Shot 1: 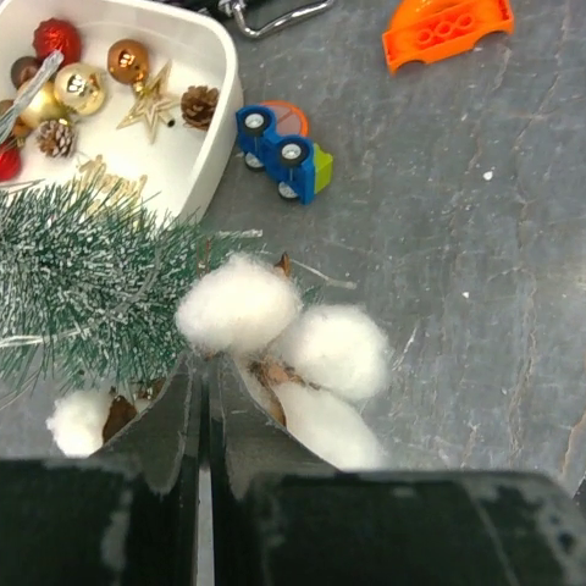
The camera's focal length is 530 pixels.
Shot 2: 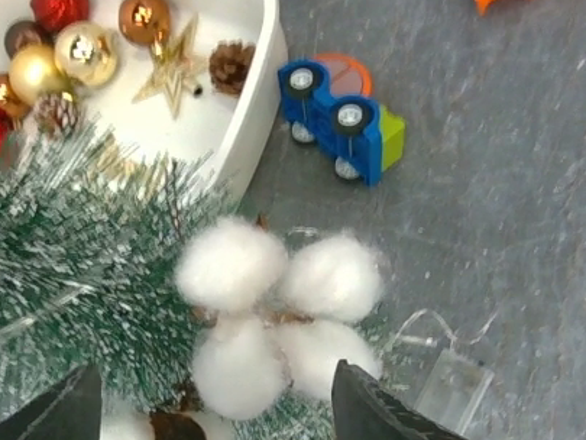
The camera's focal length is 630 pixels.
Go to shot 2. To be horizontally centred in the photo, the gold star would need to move right.
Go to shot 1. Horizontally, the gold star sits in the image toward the left.
